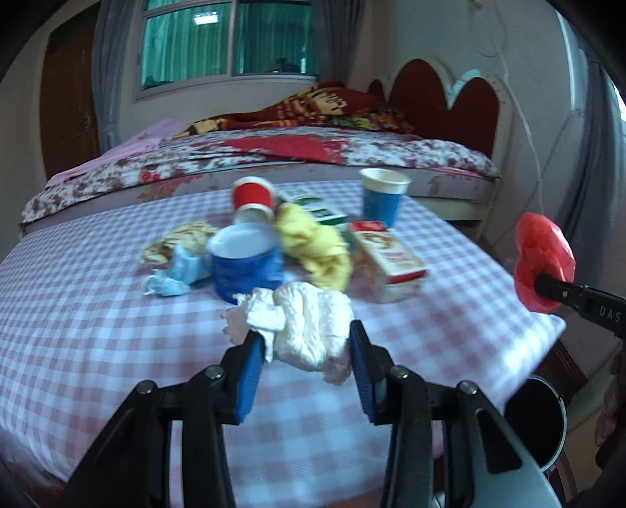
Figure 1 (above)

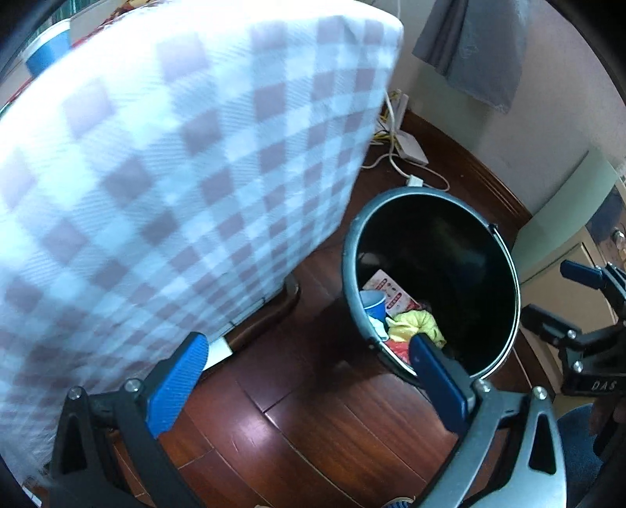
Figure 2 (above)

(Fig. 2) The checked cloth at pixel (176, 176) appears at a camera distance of 7.0 cm.
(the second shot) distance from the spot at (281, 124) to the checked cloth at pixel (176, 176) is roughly 4.8 cm
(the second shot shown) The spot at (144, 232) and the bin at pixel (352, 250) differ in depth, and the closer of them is the spot at (144, 232).
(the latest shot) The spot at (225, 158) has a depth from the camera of 8.1 cm.
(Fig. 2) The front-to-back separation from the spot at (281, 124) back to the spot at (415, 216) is 19.9 cm.
